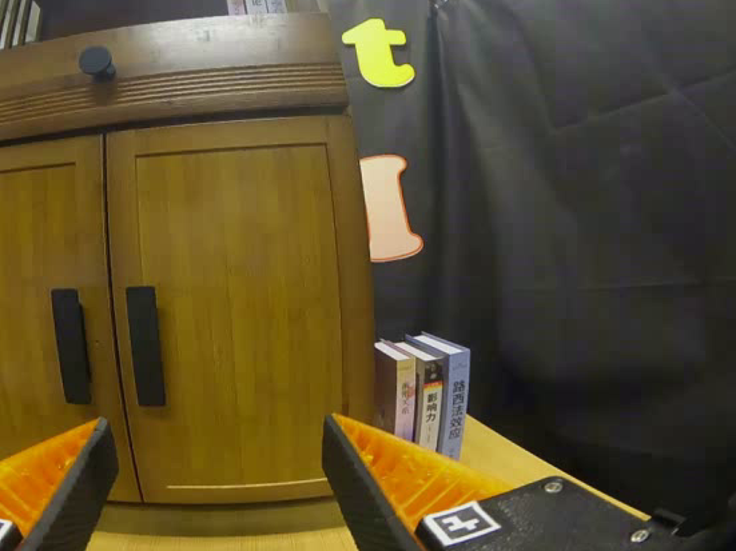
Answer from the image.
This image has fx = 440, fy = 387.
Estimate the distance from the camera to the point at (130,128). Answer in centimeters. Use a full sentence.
The distance from the camera to the point at (130,128) is 38.5 cm.
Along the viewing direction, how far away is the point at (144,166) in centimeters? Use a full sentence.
In camera coordinates, the point at (144,166) has a depth of 38.7 cm.
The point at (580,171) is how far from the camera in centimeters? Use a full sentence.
The picture puts the point at (580,171) at a depth of 79.1 cm.
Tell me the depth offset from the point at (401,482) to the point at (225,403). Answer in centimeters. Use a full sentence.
Along the viewing axis, the point at (225,403) lies beyond the point at (401,482) by 32.2 cm.
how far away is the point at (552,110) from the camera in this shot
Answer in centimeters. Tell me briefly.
The depth of the point at (552,110) is 83.4 cm.
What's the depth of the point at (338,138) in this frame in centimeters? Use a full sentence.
The point at (338,138) has a depth from the camera of 44.3 cm.
